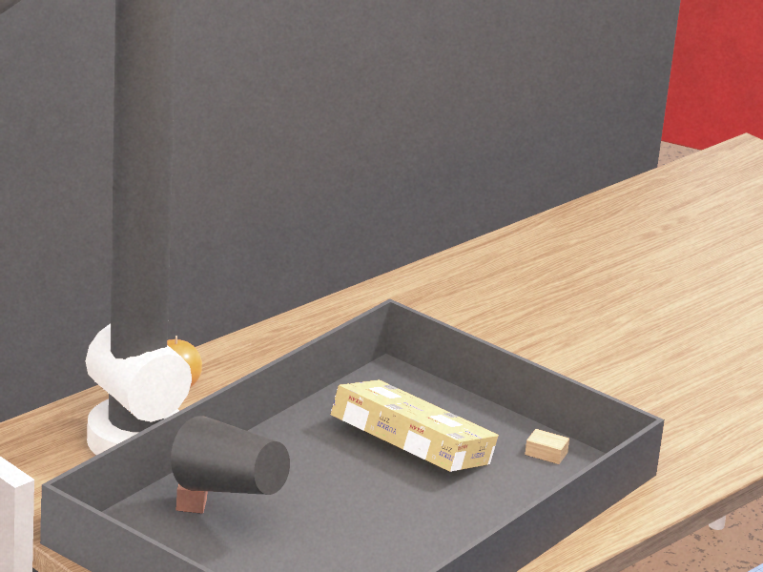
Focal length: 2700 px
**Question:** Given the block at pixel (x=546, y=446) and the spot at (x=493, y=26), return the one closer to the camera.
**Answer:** The block at pixel (x=546, y=446).

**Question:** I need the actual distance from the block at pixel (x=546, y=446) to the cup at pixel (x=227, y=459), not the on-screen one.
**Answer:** 43 cm.

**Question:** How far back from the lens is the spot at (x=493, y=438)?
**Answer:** 309 cm.

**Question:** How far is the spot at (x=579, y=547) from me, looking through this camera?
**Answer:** 297 cm.

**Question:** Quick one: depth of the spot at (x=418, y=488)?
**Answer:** 304 cm.

